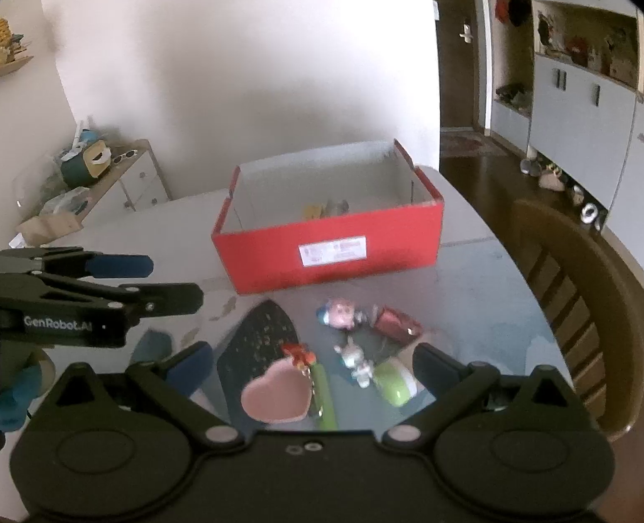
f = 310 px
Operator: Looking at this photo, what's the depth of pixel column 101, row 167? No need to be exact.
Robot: 95 cm
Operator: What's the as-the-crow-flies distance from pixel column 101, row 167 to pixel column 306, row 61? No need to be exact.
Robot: 91 cm
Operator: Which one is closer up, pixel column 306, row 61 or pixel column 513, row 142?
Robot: Pixel column 306, row 61
